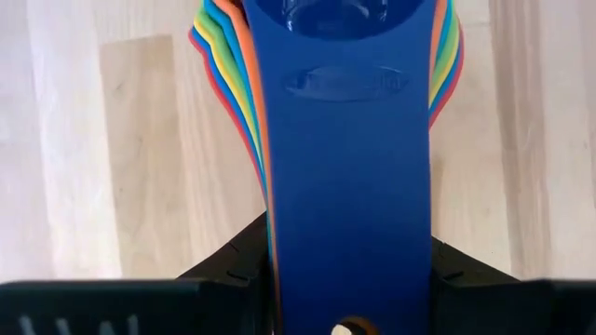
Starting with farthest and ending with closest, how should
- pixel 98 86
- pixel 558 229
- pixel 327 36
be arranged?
pixel 98 86
pixel 558 229
pixel 327 36

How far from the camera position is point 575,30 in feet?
0.545

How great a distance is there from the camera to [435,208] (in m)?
0.172

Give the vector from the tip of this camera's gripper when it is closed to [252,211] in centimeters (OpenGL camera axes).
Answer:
(-3.9, -0.5, -7.2)

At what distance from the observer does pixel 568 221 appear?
166 millimetres

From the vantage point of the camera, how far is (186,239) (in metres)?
0.185

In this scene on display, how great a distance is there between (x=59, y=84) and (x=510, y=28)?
0.277 m

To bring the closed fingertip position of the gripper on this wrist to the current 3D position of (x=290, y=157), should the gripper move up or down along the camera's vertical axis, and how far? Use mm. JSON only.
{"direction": "up", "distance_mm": 22}

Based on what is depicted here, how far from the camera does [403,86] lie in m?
0.063

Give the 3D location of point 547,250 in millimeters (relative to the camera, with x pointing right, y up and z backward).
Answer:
(138, -45, -167)

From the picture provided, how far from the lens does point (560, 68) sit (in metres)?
0.167

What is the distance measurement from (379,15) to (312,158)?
3.3 cm

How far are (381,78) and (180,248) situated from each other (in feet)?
0.549

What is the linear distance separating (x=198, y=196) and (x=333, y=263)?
5.48 inches

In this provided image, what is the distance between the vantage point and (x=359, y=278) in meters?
0.064

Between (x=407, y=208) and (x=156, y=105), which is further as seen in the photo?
(x=156, y=105)

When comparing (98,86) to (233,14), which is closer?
(233,14)

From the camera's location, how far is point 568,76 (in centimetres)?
16.6

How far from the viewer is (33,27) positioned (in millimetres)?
194

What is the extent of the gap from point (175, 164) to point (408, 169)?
158mm

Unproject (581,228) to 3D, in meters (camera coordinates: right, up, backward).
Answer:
(0.156, -0.032, -0.166)

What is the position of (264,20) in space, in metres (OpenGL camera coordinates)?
(-0.007, 0.031, -0.062)

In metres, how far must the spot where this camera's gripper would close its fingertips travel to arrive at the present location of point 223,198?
0.093

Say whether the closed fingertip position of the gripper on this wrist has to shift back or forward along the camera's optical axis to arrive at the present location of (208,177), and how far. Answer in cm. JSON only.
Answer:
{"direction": "forward", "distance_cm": 7.4}

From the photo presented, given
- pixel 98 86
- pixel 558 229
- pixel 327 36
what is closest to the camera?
pixel 327 36

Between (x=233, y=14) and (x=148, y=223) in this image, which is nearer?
(x=233, y=14)

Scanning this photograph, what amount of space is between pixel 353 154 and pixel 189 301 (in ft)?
0.136
